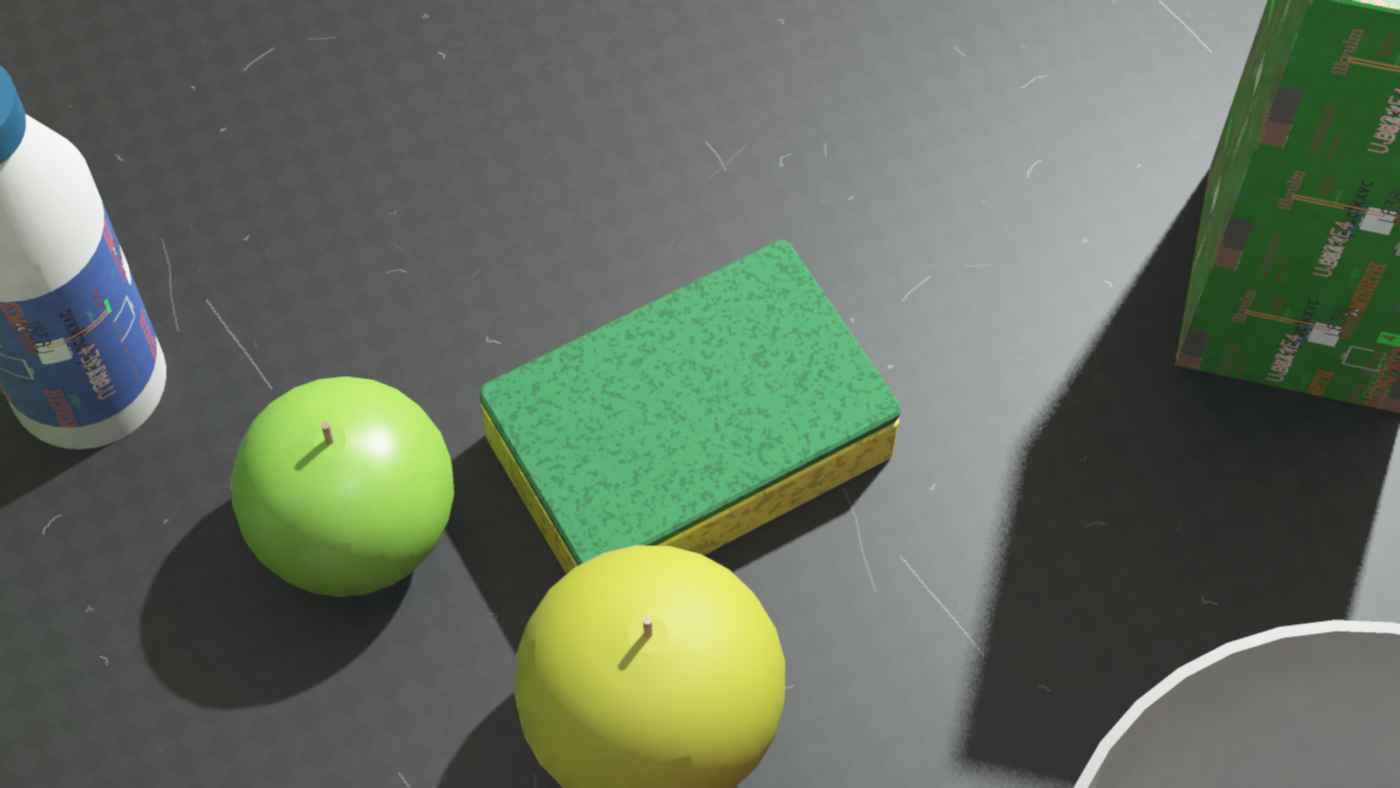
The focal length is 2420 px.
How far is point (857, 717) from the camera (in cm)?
72.2
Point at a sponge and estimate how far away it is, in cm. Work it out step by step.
Position in the image: (692, 414)
Opposite edges: (525, 503), (856, 341)
Span in the image = √((856 − 525)² + (503 − 341)²) = 369 px
Physical span ≈ 11.3 cm
Depth = focal length × physical span ÷ span in the image = 2420 × 11.3 ÷ 369 = 74.1 cm
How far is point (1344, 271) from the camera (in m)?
0.707
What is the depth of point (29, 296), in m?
0.680
